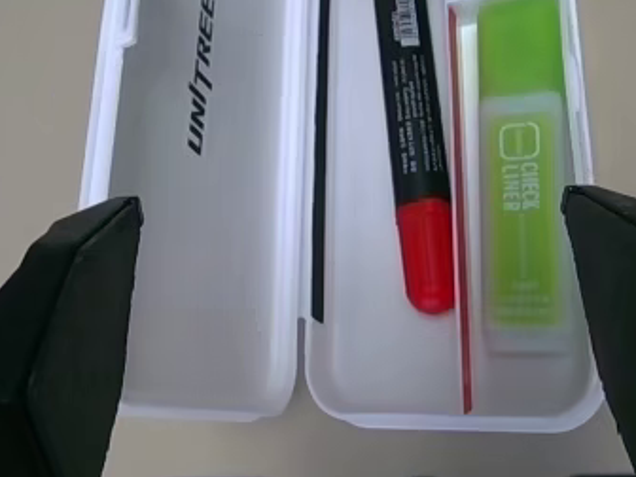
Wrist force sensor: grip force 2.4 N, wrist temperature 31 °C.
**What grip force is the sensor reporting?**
The sensor reports a grip force of 2.4 N.

**farther from camera: the spot at pixel (161, 247) or the lime-green highlighter at (523, 190)?**
The lime-green highlighter at (523, 190).

**Which is farther from the spot the photo was taken from, the spot at pixel (222, 460) or the spot at pixel (133, 341)?**
The spot at pixel (222, 460).

**Compute the depth of the flat white hard-plastic pencil case at (260, 358) in camera coordinates.**
22.5 cm.

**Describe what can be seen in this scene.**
An open white plastic case lies on a plain beige surface. One half is empty, while the other holds a black pen with a red cap and a lime-green highlighter. Black gripper fingers are visible at the left and right edges.

**The spot at pixel (192, 428) farther than the spot at pixel (591, 447) by?**
4.9 cm.

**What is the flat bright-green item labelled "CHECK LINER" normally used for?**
It is used to highlight text on paper.

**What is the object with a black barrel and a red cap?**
A marker pen

